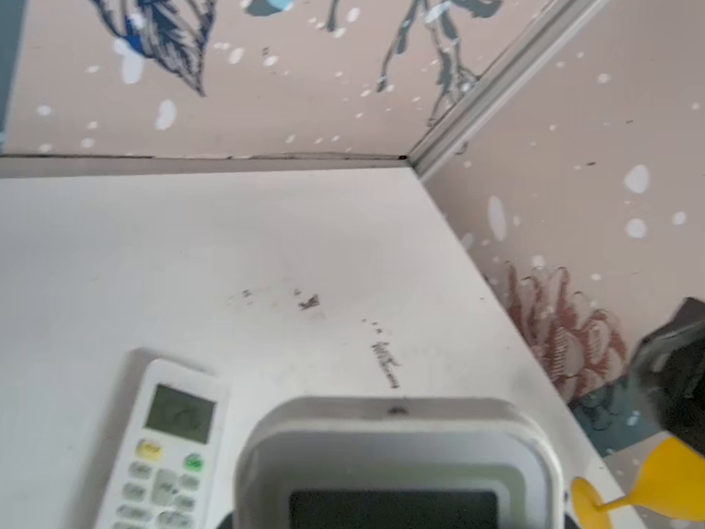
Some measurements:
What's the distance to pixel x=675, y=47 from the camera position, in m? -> Roughly 0.565m.
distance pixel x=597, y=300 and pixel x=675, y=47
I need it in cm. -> Roughly 32.0cm.
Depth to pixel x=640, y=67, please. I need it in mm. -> Roughly 592mm.
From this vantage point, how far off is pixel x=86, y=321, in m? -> I'd say 0.319m.
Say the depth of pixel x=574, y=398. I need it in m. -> It's 0.715m away.
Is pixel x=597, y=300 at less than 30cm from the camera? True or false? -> false
